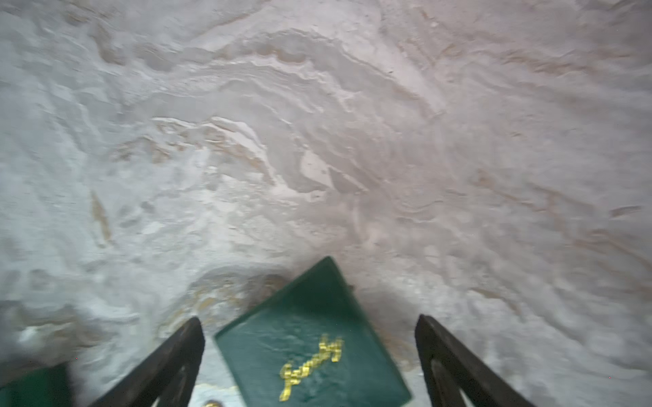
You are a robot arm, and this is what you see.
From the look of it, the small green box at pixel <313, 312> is 5.5 in from the camera.
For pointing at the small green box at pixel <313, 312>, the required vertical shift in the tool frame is down.
